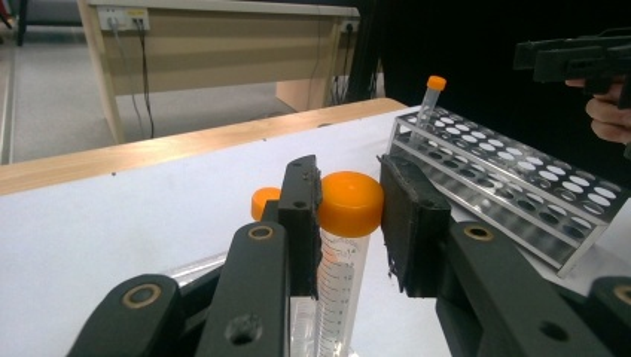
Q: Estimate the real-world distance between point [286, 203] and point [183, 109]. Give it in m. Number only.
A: 2.29
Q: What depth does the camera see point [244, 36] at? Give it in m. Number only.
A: 1.53
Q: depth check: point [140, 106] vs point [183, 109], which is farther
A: point [183, 109]
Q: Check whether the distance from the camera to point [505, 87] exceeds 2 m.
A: No
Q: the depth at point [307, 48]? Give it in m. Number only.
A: 1.73
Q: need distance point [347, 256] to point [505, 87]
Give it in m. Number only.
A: 1.22
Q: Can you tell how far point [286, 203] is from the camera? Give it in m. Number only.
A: 0.08
